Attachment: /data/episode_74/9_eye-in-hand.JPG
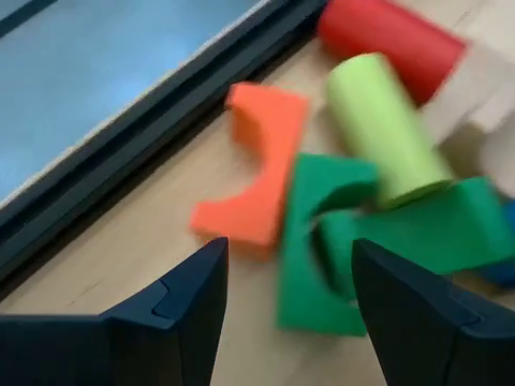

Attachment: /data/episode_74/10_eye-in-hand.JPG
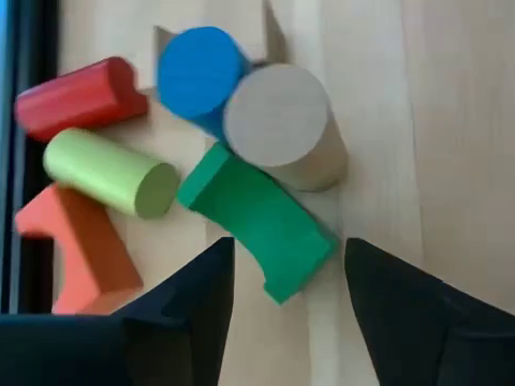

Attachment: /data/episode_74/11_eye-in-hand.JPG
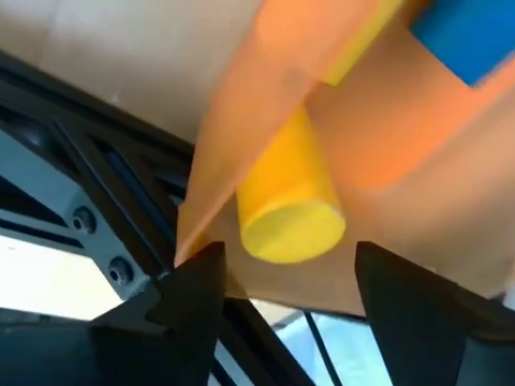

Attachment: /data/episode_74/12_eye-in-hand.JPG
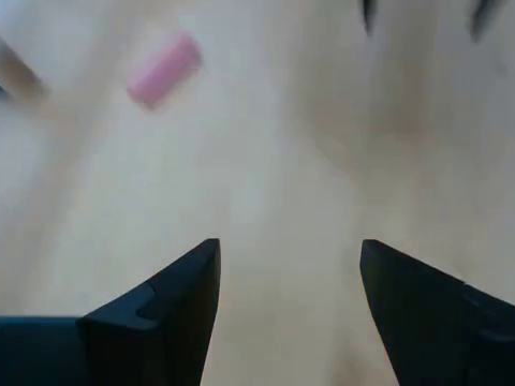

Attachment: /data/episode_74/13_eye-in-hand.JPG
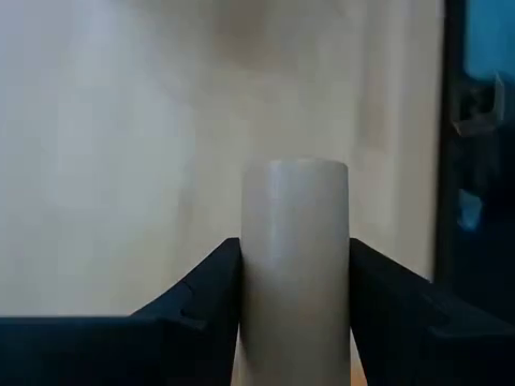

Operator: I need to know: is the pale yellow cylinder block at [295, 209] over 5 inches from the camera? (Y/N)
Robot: N
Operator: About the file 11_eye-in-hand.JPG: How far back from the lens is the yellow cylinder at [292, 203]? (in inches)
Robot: 3.5 inches or so.
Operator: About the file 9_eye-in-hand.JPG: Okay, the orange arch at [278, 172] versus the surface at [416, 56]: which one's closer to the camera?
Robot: The orange arch at [278, 172] is nearer the lens.
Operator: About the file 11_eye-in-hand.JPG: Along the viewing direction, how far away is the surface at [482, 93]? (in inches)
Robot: The depth is 5.9 inches.
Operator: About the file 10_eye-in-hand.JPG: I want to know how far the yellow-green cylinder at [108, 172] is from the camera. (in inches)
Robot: Close to 5.9 inches.
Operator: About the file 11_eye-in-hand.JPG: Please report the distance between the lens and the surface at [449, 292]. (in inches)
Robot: That's 2.7 inches.
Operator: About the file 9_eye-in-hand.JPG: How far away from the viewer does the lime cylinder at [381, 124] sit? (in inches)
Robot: The depth is 5.1 inches.
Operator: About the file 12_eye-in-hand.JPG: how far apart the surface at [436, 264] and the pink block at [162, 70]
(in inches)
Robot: 11.1 inches
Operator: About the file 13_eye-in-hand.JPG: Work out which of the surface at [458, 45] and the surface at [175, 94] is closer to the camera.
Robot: The surface at [175, 94], it seems.
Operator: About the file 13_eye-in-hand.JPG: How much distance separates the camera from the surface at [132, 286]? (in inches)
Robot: Maybe 9.4 inches.
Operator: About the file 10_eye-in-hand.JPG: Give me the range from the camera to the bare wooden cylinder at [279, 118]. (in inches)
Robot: I'd estimate 3.7 inches.
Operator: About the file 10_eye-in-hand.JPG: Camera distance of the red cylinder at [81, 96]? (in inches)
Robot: It's 6.5 inches away.
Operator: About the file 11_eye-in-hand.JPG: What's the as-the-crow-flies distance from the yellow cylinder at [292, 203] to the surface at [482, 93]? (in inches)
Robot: Estimated: 4.5 inches.
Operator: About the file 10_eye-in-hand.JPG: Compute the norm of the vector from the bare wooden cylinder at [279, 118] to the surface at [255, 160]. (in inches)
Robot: About 0.5 inches, straight-line.
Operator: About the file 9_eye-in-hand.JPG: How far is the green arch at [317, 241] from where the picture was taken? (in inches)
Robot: Looks like 4.8 inches.
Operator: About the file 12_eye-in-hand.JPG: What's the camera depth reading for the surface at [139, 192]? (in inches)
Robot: About 11.4 inches from the camera.
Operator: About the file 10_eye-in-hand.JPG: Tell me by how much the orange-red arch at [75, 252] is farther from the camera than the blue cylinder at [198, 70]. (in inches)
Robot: The orange-red arch at [75, 252] is farther by 1.8 inches.
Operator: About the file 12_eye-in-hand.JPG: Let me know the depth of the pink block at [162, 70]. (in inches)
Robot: The pink block at [162, 70] sits about 12.3 inches away.
